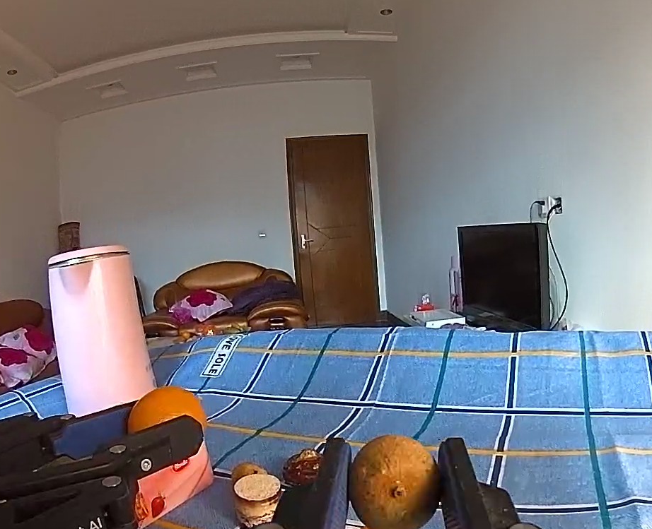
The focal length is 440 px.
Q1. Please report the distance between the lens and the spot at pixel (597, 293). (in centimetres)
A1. 140.2 cm

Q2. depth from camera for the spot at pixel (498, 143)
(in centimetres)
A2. 208.6 cm

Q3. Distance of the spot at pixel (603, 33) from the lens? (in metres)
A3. 1.178 m

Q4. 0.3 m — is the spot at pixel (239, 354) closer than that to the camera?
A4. No

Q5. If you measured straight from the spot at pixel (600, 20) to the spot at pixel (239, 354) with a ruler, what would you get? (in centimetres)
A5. 162.1 cm

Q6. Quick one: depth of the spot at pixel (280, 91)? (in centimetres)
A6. 447.1 cm

